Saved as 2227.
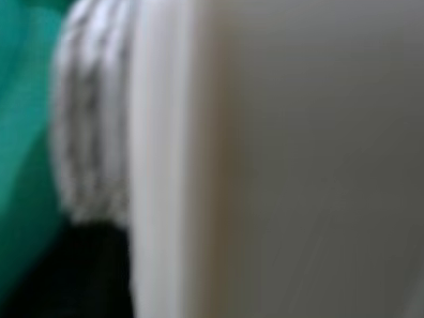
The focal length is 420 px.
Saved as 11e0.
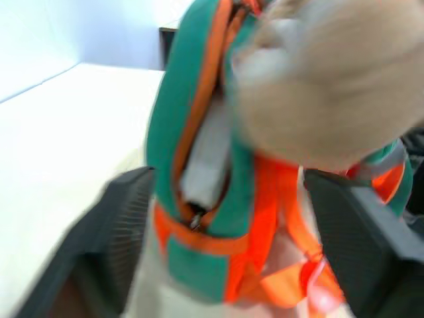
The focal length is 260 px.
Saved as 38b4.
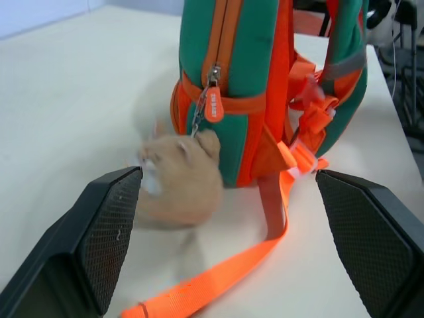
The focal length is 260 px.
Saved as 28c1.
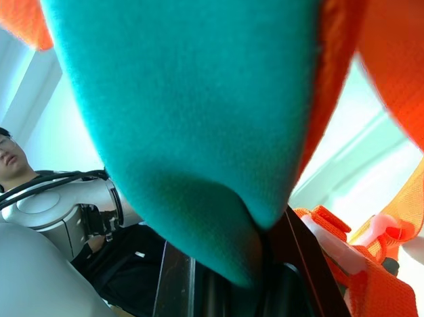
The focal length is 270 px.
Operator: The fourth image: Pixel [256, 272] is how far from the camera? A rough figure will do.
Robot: The camera sees pixel [256, 272] at a depth of 0.06 m.
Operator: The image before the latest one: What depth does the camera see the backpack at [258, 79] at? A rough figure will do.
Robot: The estimated depth of the backpack at [258, 79] from the camera is 0.20 m.
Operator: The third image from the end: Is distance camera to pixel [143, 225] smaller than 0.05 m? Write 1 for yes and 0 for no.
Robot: 0
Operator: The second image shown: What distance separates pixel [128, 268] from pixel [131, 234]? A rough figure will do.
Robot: The estimated distance from pixel [131, 234] to pixel [128, 268] is 0.01 m.
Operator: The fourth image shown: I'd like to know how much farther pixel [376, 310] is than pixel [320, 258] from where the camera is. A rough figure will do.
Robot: From the viewpoint, pixel [376, 310] is farther than pixel [320, 258] by approximately 0.03 m.
